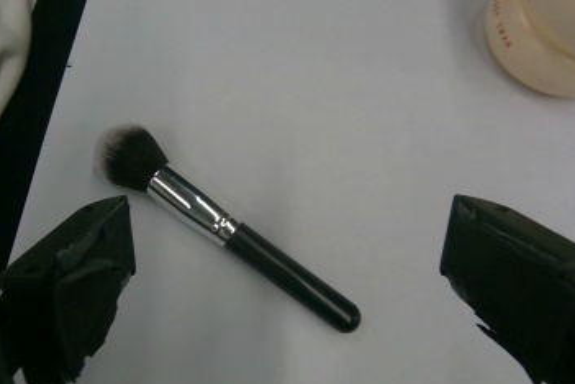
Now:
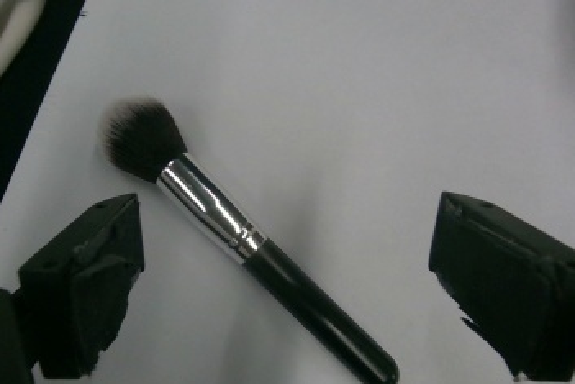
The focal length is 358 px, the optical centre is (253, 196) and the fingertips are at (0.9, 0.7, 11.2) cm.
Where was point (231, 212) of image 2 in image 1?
[210, 205]
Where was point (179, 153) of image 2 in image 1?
[162, 164]
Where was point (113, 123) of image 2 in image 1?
[108, 147]
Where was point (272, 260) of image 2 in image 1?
[249, 238]
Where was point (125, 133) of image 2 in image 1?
[118, 153]
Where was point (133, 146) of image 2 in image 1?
[125, 163]
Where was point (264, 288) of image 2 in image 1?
[245, 262]
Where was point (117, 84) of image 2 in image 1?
[105, 116]
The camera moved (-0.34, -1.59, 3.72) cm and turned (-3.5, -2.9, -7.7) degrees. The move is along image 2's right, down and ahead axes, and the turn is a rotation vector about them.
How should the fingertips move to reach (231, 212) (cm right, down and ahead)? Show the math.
Same point in image 1: (210, 205)
Lens distortion: small
With the camera's turn undone = (210, 205) rotated by (3.5, 2.9, 7.7) degrees = (229, 179)
Shift in y = 179 - 212 = -33 px
Pixels from centre = 179 - 196 = -17 px
Depth = (focal length * move down - pixels from centre * move ahead) / shift = (358 * (-1.59) - (-17) * 3.72) / (-33) = (-569.22 - (-63.24)) / (-33) = -505.98 / (-33) = 15.3 cm
Right of the camera = (x - centre x) * depth / focal length = (231 - 253) * 15.3 / 358 = -0.9 cm
Down from the camera = (y - centre y) * depth / focal length = (212 - 196) * 15.3 / 358 = 0.7 cm
Offset = (right, down, depth) - fingertips = (-0.9, 0.7, 15.3) - (0.9, 0.7, 11.2) = (-1.8, 0.0, 4.1) cm
Between the fingers? no
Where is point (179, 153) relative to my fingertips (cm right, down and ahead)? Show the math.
Same point in image 1: (162, 164)
Lens distortion: small
With the camera's turn undone = (162, 164) rotated by (3.5, 2.9, 7.7) degrees = (187, 132)
Shift in y = 132 - 153 = -21 px
Pixels from centre = 132 - 196 = -64 px
Depth = (focal length * move down - pixels from centre * move ahead) / shift = (358 * (-1.59) - (-64) * 3.72) / (-21) = (-569.22 - (-238.08)) / (-21) = -331.14 / (-21) = 15.8 cm
Right of the camera = (x - centre x) * depth / focal length = (179 - 253) * 15.8 / 358 = -3.3 cm
Down from the camera = (y - centre y) * depth / focal length = (153 - 196) * 15.8 / 358 = -1.9 cm
Offset = (right, down, depth) - fingertips = (-3.3, -1.9, 15.8) - (0.9, 0.7, 11.2) = (-4.2, -2.6, 4.6) cm
Between the fingers? no
